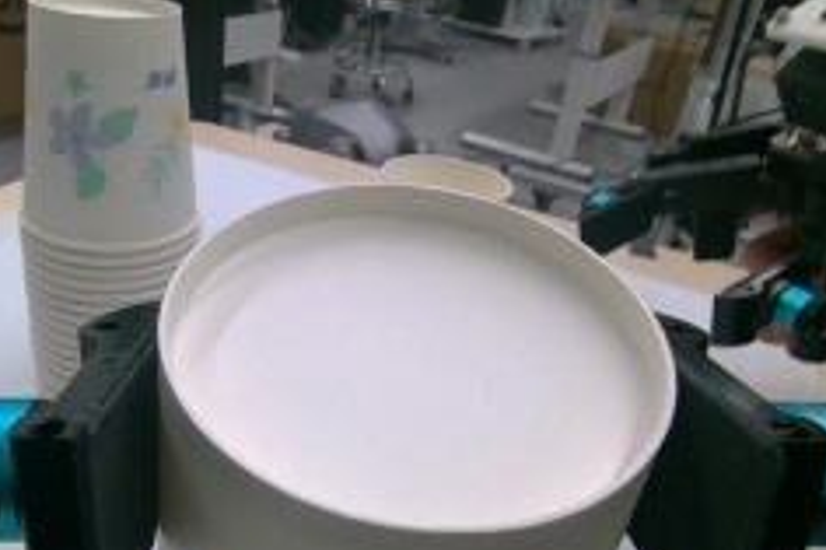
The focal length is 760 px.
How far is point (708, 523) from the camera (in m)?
0.08
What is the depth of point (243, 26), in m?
2.48
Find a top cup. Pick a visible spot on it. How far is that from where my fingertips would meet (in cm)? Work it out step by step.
Where the fingertips would meet: pixel (380, 400), depth ≈ 11.4 cm
Top cup: pixel (106, 159), depth ≈ 26.8 cm
Forward = object depth - fingertip depth = 26.8 - 11.4 = 15.4 cm
Right of the fingertips ≈ -8.3 cm
Down from the fingertips ≈ -7.5 cm
Total distance = √(forward² + right² + down²) = √(15.4² + (-8.3)² + (-7.5)²) = 19.0 cm
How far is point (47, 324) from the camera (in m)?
0.31
